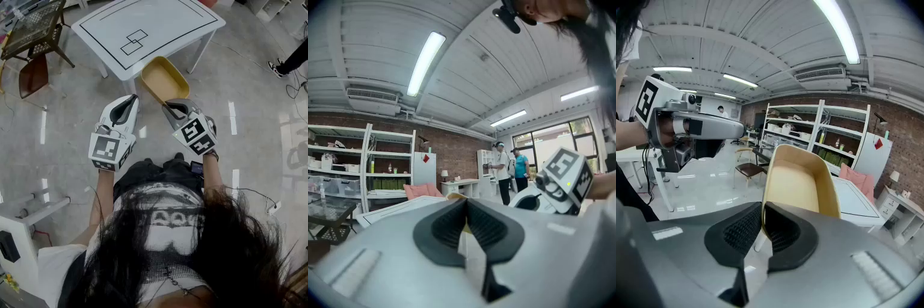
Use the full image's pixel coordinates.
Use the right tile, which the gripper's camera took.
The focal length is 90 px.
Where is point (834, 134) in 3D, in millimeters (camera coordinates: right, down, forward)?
(1760, -549, 2204)

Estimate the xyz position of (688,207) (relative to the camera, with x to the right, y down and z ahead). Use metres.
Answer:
(-1.135, 0.763, 0.899)

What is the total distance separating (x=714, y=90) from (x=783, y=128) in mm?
4876

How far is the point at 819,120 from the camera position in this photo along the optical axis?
1922 mm

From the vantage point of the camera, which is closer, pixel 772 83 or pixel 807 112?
pixel 807 112

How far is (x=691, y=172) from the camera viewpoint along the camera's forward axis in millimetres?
1577

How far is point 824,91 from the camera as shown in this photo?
85.84 inches

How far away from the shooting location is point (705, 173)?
5.628ft

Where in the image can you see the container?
(797, 184)

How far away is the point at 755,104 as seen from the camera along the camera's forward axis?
529.1cm

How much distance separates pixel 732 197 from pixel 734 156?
6.139 ft

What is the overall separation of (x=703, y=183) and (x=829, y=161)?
9.117 feet

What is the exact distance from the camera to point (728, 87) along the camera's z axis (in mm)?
4052

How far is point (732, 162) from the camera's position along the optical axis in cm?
254.0

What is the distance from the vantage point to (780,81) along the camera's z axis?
294.1cm

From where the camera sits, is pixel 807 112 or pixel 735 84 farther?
pixel 735 84

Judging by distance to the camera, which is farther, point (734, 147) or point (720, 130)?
point (734, 147)

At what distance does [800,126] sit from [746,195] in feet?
8.587
